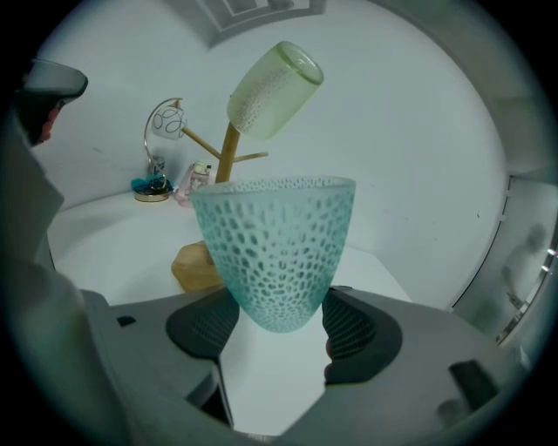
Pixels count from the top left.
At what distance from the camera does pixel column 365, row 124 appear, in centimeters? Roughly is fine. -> approx. 43 centimeters
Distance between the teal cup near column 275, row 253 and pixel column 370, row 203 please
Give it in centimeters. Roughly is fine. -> approx. 65 centimeters
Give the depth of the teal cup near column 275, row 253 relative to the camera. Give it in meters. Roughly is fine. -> approx. 0.05 meters
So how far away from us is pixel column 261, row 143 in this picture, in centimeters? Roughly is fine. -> approx. 51 centimeters
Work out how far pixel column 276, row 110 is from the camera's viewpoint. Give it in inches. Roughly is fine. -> approx. 4 inches
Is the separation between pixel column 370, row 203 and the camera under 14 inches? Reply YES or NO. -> NO
